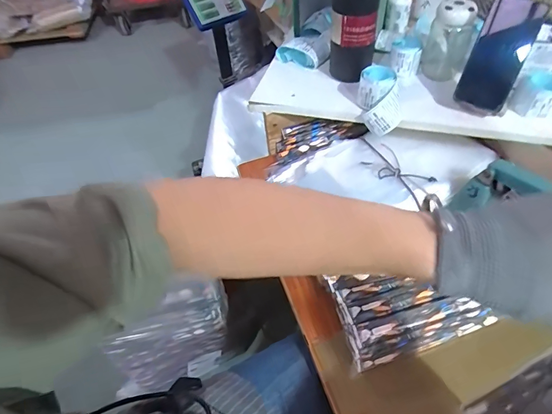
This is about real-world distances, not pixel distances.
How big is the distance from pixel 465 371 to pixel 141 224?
1.750 feet

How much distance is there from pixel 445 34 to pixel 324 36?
231mm

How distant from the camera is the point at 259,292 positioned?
1.091 meters

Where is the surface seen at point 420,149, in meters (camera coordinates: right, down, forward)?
(0.261, -0.104, 0.625)

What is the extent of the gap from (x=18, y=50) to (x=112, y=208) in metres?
2.355

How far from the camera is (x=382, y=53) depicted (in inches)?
28.90

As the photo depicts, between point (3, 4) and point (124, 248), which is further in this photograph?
point (3, 4)

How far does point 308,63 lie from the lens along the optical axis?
693 mm

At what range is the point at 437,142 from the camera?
2.001ft

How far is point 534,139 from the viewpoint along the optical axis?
552mm

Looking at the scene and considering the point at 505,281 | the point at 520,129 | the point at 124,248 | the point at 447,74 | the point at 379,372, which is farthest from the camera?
the point at 447,74

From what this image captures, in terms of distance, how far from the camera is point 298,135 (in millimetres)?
688

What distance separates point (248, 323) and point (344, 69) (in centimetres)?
71.5

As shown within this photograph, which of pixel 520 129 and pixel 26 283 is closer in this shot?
pixel 26 283

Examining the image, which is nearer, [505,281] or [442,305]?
[505,281]

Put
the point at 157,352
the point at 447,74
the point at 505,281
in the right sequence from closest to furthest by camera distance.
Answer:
the point at 505,281, the point at 447,74, the point at 157,352

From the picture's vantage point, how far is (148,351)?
0.729 metres

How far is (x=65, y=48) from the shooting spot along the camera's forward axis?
218.3cm

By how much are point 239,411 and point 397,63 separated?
620 mm

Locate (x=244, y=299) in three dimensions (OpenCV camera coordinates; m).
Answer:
(-0.088, 0.260, 1.031)

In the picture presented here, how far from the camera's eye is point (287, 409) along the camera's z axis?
0.473 metres

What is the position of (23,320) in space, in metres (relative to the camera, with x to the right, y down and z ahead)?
(-0.133, 0.059, 0.199)

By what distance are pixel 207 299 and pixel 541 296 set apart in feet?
1.810
